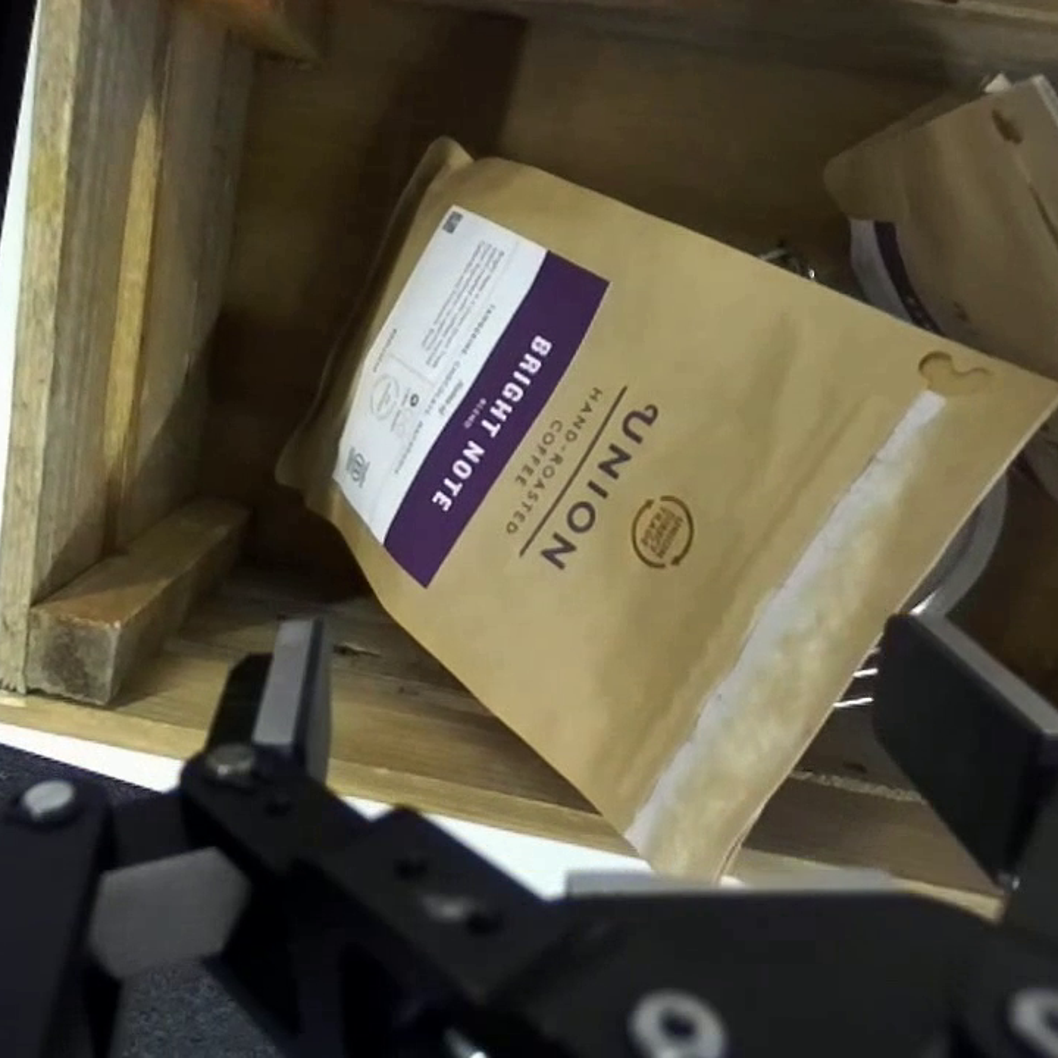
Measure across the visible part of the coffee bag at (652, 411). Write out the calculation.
True span ~ 12.7 cm
Endpoints: (460, 682), (760, 261)
Span in the image = sqrt((760 - 460)**2 + (682 - 261)**2) = 517 px
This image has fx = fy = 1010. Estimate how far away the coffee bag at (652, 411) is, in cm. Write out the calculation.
Distance = focal length * true span / span in the image = 1010 * 12.7 / 517 = 24.8 cm
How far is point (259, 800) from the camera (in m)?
0.107
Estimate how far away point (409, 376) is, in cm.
29.6
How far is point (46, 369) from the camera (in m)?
0.235
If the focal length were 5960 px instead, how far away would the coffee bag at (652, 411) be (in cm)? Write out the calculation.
Distance = focal length * true span / span in the image = 5960 * 12.7 / 517 = 146.4 cm
